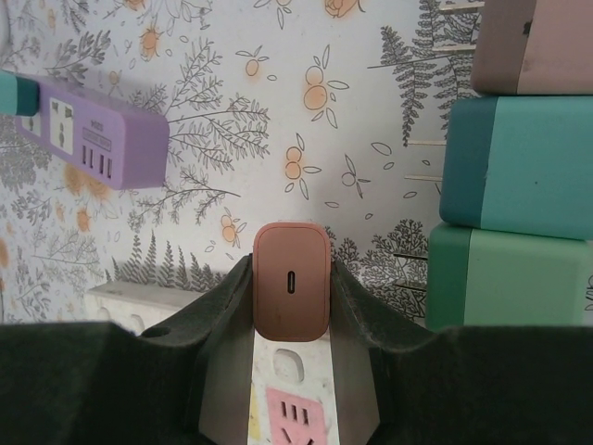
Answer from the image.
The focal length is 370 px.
How far apart are the fingertips and the teal plug at [19, 96]?
1: 455 millimetres 2: 131 millimetres 3: 847 millimetres 4: 245 millimetres
4
Checking alignment with the purple socket strip at [109, 138]: does the arm go left or right?
1: left 2: right
1
The purple socket strip at [109, 138]: still ahead of the fingertips after they advance 60 millimetres in the direction they face?
1: Yes 2: No
1
